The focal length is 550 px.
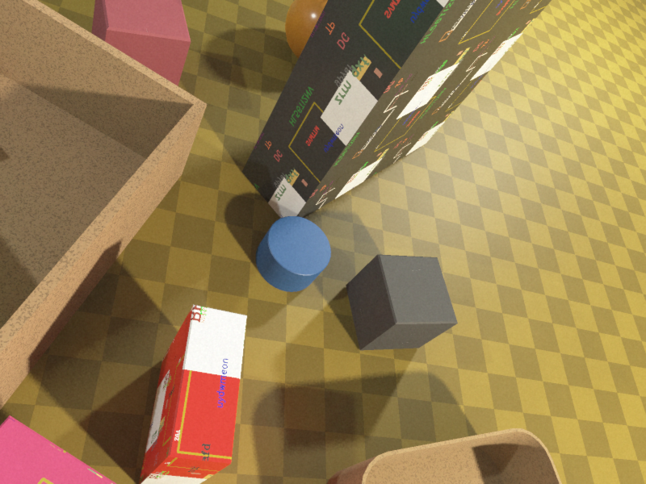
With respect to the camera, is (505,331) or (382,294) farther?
(505,331)

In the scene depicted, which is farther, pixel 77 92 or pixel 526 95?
pixel 526 95

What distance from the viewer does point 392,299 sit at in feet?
1.17

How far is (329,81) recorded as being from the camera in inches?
12.86

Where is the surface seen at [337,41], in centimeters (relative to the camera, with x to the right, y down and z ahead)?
(0.8, -11.3, 31.0)

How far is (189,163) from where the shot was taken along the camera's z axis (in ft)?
1.34

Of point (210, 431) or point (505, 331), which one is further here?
point (505, 331)

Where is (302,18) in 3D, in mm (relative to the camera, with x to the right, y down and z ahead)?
(-18, -194, 477)

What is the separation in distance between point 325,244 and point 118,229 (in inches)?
5.64

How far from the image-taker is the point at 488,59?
423 mm

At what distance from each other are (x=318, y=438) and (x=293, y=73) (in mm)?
229

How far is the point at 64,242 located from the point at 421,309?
0.23 m

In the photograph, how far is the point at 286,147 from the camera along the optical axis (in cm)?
37.8

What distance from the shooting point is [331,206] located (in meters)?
0.45

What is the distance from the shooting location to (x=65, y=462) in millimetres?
216

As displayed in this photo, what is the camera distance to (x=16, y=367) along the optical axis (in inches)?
10.39

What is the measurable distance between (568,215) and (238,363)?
44.7 centimetres
